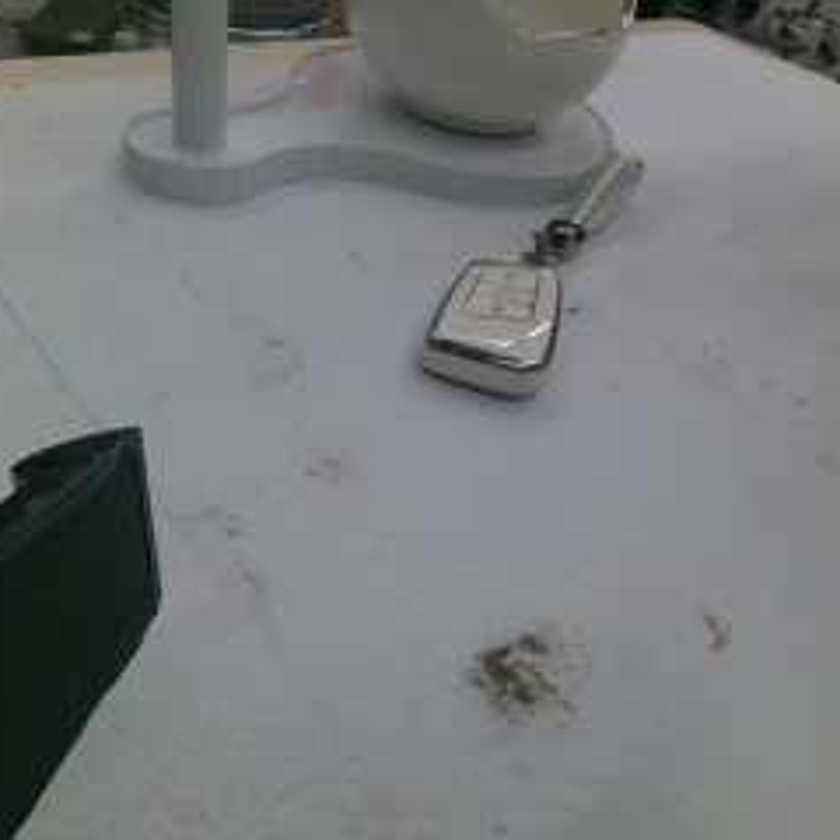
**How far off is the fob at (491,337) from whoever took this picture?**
23.5 centimeters

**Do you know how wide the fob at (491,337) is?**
3.8 centimeters

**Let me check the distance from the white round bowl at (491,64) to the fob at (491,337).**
14.6 centimeters

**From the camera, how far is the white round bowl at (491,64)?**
31.5 centimeters

